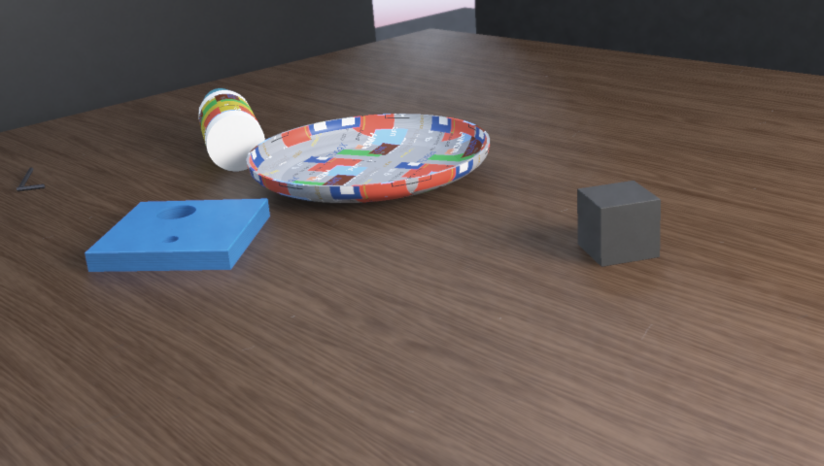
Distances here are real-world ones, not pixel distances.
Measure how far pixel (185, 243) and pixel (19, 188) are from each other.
226 mm.
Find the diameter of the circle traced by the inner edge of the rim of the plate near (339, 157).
167 mm.
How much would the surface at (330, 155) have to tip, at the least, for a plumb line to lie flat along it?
89 degrees.
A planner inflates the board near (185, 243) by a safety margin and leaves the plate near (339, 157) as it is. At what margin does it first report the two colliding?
9 mm.
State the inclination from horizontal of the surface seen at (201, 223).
0 degrees.
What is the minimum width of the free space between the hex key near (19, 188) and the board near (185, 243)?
126 mm.
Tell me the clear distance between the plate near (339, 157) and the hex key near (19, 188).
162 mm.
